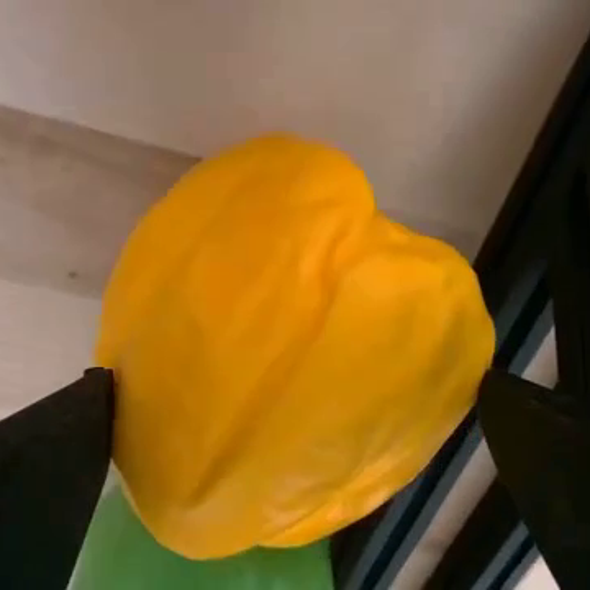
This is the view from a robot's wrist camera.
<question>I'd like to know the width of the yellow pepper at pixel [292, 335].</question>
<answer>7.7 cm</answer>
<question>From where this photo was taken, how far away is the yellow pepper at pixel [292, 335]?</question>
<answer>9.2 cm</answer>
